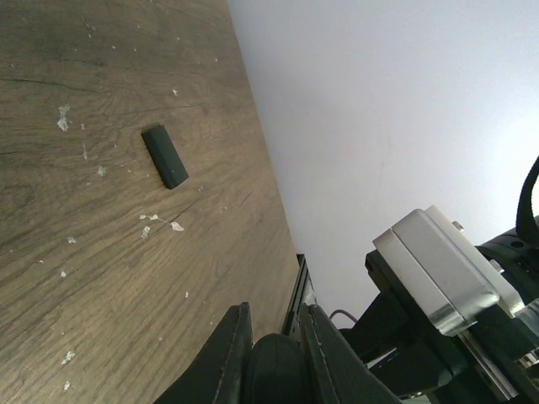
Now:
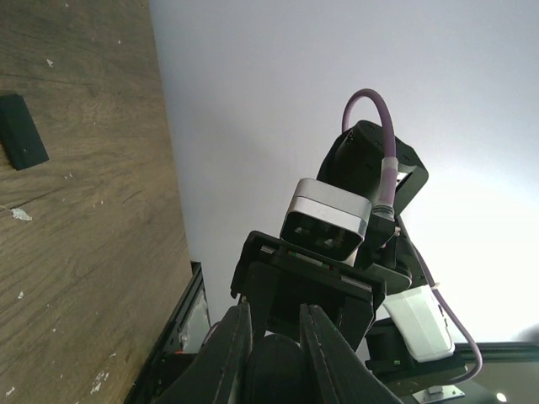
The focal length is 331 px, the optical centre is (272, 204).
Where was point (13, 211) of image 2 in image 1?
[172, 224]
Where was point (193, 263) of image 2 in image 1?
[298, 256]
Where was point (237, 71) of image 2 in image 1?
[319, 62]
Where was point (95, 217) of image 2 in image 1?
[223, 222]
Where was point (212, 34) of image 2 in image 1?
[291, 32]
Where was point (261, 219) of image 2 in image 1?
[360, 205]
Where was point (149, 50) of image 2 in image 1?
[237, 60]
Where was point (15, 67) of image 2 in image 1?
[155, 102]
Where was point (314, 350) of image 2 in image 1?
on the gripper
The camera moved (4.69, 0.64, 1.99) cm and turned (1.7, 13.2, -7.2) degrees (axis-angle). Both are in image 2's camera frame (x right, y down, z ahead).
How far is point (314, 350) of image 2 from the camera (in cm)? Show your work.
Same point in image 1: it moves with the camera, so can't triangulate
Depth ≈ 6.7 cm
